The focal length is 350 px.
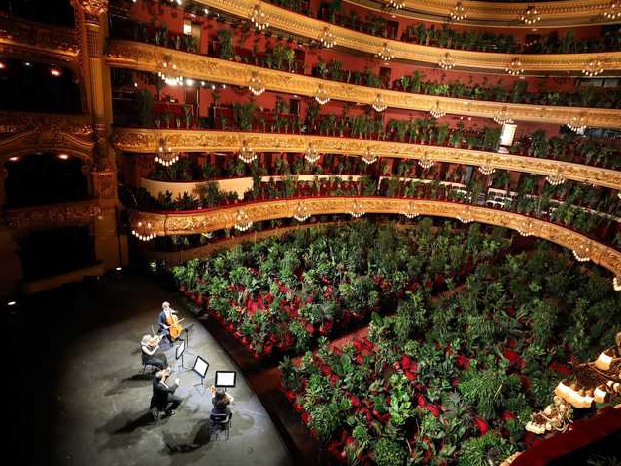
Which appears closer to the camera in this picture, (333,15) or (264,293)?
(264,293)

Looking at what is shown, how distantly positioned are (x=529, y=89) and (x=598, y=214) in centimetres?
985

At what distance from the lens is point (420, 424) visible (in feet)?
32.8

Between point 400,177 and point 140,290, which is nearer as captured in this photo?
point 140,290

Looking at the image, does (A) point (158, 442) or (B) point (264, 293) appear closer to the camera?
(A) point (158, 442)

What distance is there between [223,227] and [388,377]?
33.5 ft

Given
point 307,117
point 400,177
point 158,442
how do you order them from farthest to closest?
point 400,177 → point 307,117 → point 158,442

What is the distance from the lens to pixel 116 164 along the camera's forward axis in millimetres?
15732

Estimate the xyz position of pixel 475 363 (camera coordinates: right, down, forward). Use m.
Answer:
(5.50, 4.33, 11.58)

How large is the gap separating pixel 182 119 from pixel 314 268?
30.5 ft

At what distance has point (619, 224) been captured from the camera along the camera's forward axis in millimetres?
18448

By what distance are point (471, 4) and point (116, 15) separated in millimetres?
19873

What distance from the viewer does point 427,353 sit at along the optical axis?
1223 cm

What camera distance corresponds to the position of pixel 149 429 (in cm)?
892

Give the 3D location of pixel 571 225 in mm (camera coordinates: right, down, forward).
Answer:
(14530, -410, 19272)

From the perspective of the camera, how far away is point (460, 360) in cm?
1239

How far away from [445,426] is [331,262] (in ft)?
32.8

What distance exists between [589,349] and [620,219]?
392 inches

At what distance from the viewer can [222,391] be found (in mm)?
9660

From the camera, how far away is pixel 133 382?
1022 cm

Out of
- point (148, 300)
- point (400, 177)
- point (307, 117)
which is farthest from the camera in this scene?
point (400, 177)

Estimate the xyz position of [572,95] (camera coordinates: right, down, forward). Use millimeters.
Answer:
(15004, -7836, 19857)

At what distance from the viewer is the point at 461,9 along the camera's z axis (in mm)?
20808
